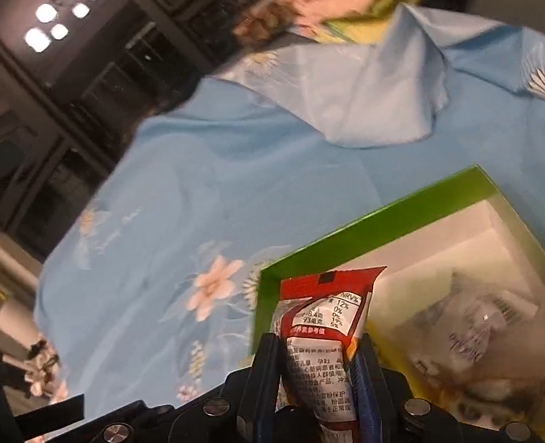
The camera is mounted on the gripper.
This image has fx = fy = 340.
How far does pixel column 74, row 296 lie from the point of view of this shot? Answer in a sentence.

It's about 75.0 centimetres away.

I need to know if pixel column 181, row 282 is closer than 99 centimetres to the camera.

yes

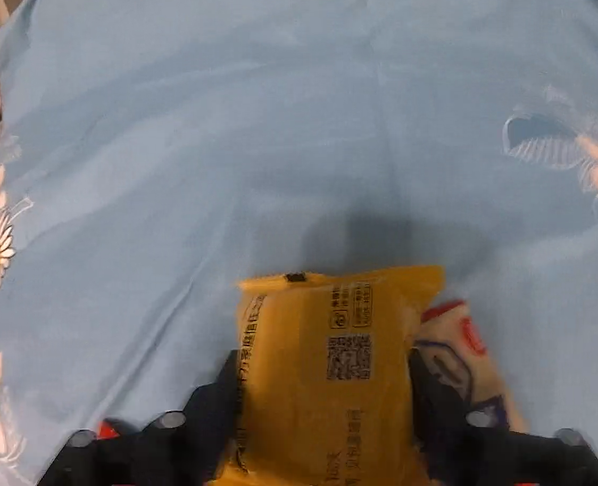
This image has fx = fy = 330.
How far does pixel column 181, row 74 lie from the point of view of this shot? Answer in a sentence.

It's about 25.0 centimetres away.

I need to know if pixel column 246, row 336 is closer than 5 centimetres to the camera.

no

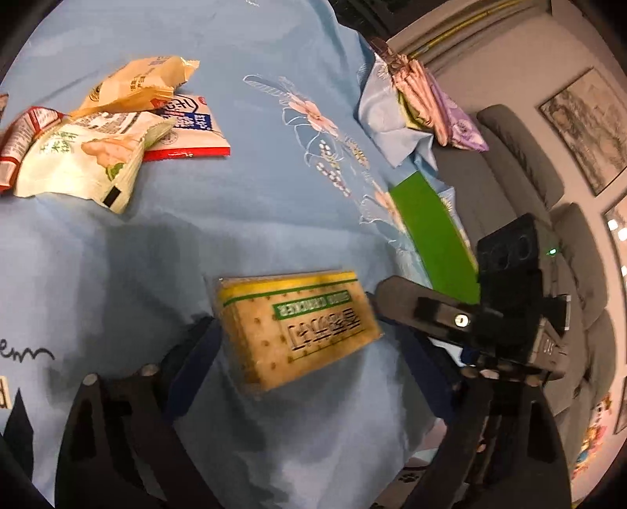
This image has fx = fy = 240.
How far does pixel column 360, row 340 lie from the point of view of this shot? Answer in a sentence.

It's about 14.4 centimetres away.

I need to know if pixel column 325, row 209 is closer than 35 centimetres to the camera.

yes

